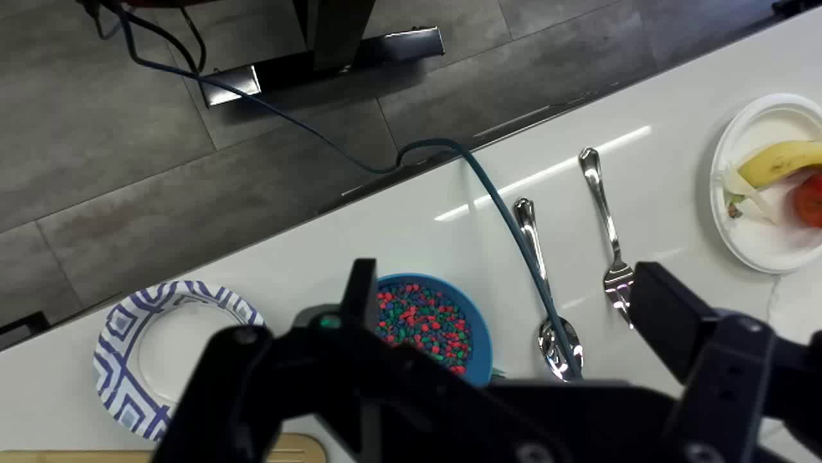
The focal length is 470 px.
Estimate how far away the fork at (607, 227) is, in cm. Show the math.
Real size ≈ 21.5 cm
Edge pixels: (592, 147), (627, 323)
Apparent size = √((627 - 592)² + (323 - 147)²) = 179 px
Depth = focal length × real size / apparent size = 470 × 21.5 / 179 = 56.5 cm
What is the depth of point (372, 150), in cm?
135.8
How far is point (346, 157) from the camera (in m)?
1.327
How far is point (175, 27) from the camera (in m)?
1.207
